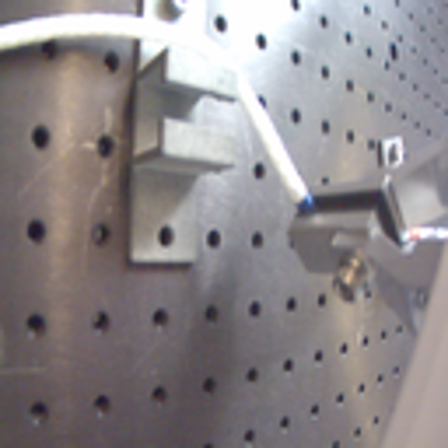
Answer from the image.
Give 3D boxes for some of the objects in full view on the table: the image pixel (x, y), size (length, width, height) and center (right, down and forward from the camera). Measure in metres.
gray metal bracket: [173, 148]; [0.055, 0.029, 0.028]; [-0.016, -0.016, 0.132] m

